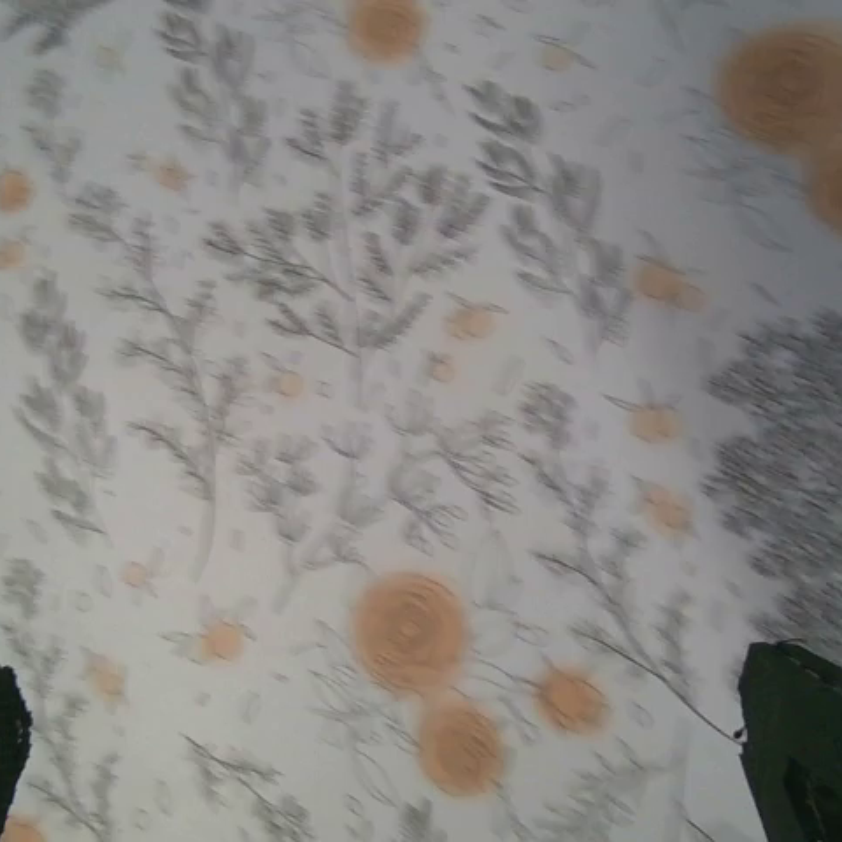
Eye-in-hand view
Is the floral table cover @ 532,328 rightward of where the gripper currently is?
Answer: Yes
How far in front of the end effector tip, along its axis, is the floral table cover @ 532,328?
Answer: 174 millimetres
